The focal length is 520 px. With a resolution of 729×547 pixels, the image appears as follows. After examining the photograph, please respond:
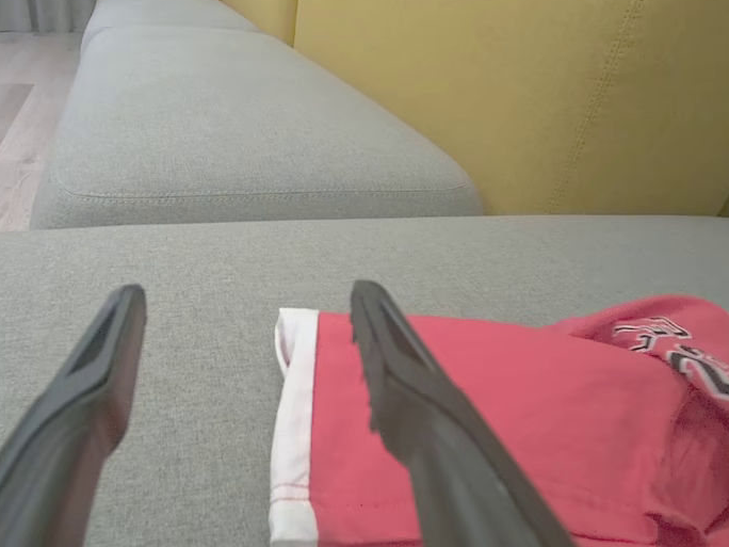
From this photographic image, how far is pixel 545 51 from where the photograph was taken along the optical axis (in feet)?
2.231

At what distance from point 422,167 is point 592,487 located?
54.1 cm

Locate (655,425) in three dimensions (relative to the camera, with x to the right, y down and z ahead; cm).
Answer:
(10.8, 5.7, 22.3)

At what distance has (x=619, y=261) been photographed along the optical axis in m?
0.463

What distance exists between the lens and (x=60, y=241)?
360 mm

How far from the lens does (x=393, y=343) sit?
90mm

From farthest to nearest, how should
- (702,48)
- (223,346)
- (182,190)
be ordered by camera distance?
(702,48) → (182,190) → (223,346)

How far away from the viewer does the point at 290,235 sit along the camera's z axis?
1.371 ft

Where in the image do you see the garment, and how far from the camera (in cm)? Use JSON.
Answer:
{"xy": [576, 424], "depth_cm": 21.9}

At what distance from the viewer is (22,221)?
3.444 ft

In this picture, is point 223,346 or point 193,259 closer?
point 223,346

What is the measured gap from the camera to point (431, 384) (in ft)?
0.274

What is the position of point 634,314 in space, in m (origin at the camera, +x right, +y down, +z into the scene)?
(0.124, 0.019, 0.276)

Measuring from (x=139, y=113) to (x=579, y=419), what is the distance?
0.651m

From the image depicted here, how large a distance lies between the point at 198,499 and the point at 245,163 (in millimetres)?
460

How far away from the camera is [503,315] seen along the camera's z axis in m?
0.356

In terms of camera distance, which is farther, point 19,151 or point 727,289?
point 19,151

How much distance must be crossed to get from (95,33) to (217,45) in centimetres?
51.8
